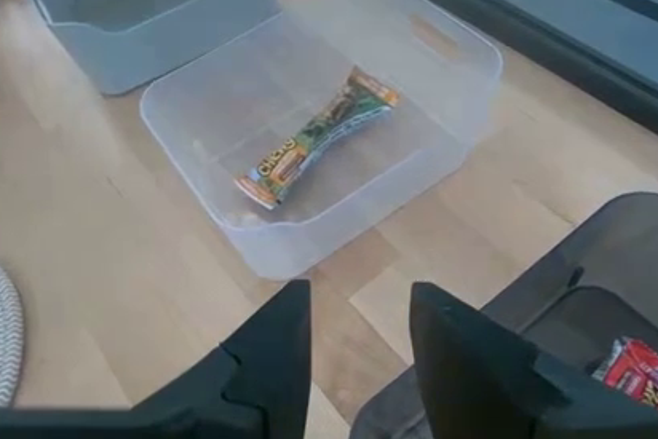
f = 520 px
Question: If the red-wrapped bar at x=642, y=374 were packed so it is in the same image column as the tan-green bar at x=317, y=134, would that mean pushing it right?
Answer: no

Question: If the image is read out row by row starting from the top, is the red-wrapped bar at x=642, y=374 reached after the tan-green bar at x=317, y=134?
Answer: yes

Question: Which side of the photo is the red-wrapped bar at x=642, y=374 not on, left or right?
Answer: left

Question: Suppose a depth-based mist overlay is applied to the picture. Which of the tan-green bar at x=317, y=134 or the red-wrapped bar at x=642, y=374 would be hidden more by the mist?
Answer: the tan-green bar

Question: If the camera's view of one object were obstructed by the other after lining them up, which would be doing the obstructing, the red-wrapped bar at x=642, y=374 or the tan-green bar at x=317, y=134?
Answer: the red-wrapped bar

